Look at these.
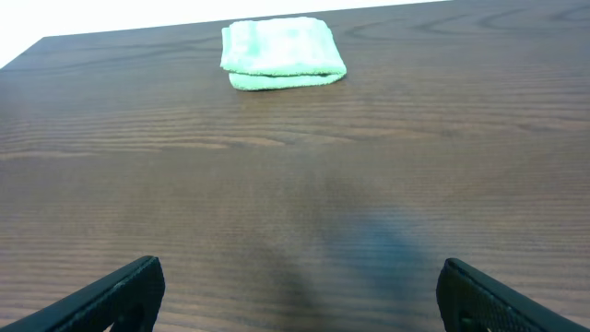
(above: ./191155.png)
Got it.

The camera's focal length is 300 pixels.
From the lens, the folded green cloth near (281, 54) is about 38 centimeters away.
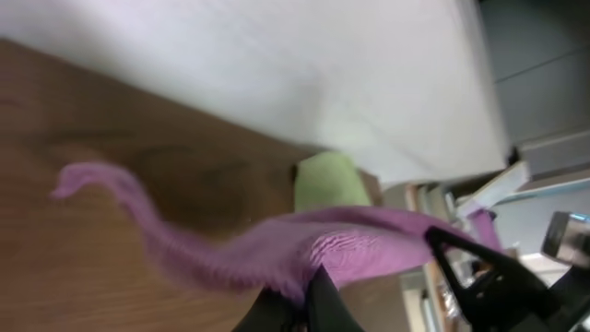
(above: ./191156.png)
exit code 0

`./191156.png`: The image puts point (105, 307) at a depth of 29 centimeters.
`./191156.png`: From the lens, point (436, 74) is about 55 centimeters away.
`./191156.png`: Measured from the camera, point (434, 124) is 75 centimeters away.
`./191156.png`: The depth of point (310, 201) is 60 centimeters.
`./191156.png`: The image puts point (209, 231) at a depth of 41 centimeters.
